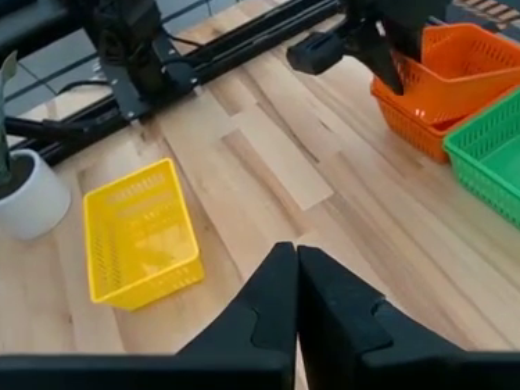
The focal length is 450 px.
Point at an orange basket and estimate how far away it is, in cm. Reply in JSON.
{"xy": [483, 81], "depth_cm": 44.1}
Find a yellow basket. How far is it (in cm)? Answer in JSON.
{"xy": [143, 261], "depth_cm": 51.3}
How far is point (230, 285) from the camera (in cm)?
46.5
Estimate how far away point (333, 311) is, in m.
0.072
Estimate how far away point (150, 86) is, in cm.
67.8
